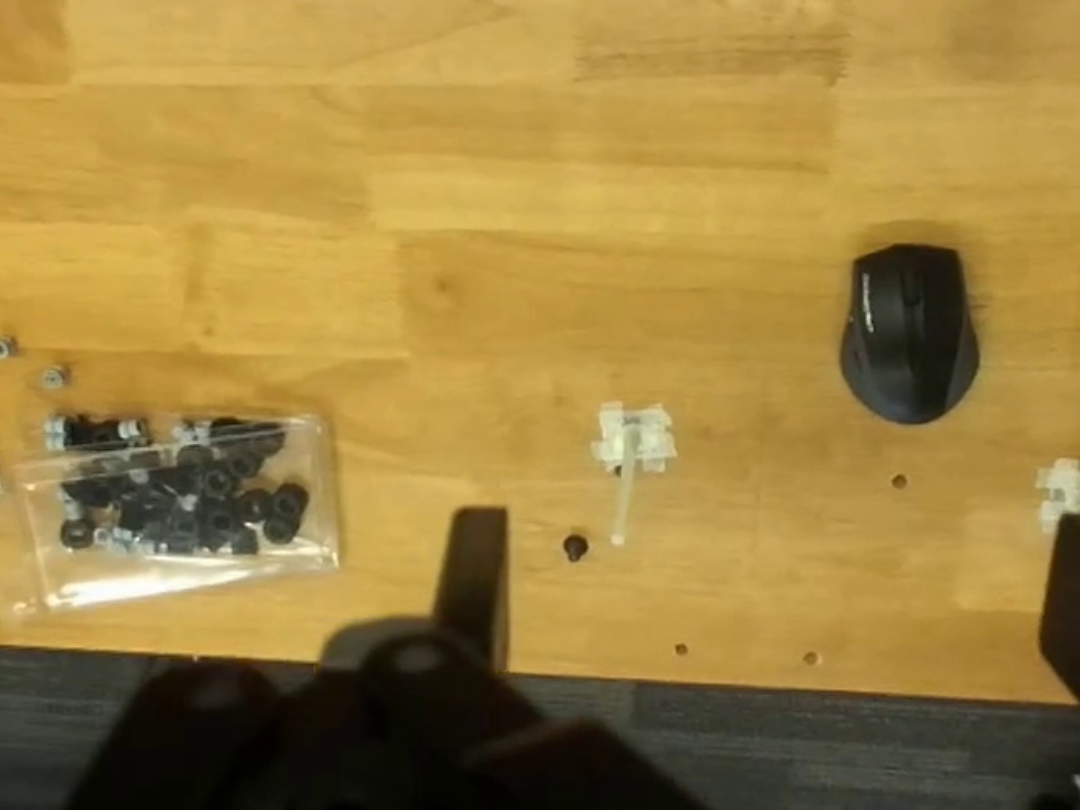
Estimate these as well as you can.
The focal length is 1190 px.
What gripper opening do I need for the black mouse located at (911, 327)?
Probably around 6.9 centimeters.
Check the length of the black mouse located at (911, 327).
close to 9.8 centimeters
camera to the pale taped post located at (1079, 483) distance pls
Around 67.7 centimeters.
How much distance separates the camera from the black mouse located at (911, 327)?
Depth: 62.7 centimeters.
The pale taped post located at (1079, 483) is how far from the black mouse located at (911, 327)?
Looks like 14.7 centimeters.
